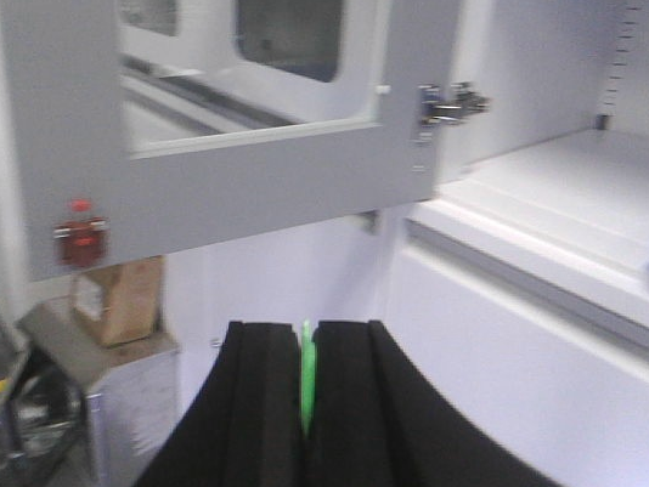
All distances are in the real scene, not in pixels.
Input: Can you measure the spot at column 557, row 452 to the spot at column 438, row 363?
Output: ~5.9 inches
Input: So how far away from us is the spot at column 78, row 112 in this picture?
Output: ~17.2 inches
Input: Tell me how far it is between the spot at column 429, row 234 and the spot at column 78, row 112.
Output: ~15.5 inches
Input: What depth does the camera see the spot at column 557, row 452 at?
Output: ~23.9 inches
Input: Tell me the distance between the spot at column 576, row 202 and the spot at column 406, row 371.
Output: ~24.9 inches
